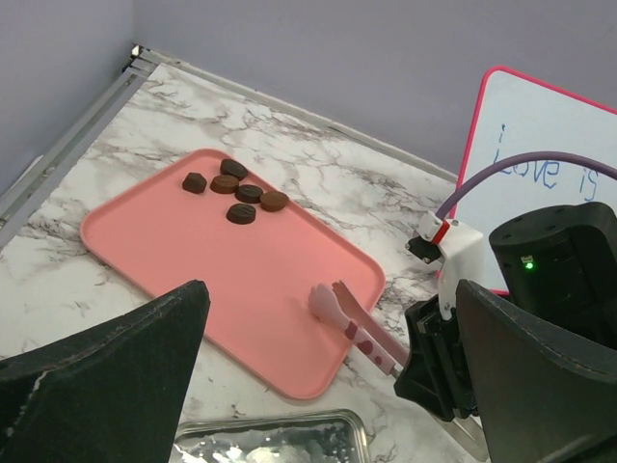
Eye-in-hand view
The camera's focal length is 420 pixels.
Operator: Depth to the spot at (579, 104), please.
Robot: 21.8 inches.
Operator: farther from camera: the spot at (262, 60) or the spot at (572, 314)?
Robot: The spot at (262, 60).
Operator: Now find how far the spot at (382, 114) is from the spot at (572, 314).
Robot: 22.4 inches.
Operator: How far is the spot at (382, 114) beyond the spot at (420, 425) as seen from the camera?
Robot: 11.6 inches.
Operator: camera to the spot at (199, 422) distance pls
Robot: 14.7 inches.
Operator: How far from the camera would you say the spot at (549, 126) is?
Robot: 21.6 inches.
